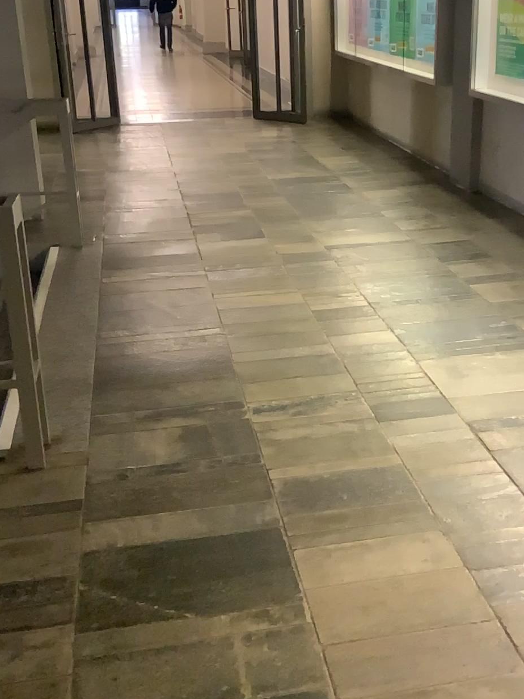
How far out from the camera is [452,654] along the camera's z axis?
85.2 inches

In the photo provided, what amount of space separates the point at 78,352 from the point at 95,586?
1.73 meters

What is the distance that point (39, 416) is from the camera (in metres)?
3.41

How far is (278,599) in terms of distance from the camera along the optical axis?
2.39m

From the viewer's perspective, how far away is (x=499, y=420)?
3266mm

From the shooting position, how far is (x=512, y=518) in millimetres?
2671

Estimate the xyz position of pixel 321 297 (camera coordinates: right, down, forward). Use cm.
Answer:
(30, -27, 458)

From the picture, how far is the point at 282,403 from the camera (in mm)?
3494

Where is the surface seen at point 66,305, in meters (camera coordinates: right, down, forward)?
(-0.99, -0.22, 4.64)

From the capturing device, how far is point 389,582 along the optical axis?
7.98ft

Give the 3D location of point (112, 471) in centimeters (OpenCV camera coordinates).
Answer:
(-49, 40, 306)

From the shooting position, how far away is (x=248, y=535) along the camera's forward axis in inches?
105

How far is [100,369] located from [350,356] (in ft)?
3.49

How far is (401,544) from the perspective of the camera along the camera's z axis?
2.59 meters
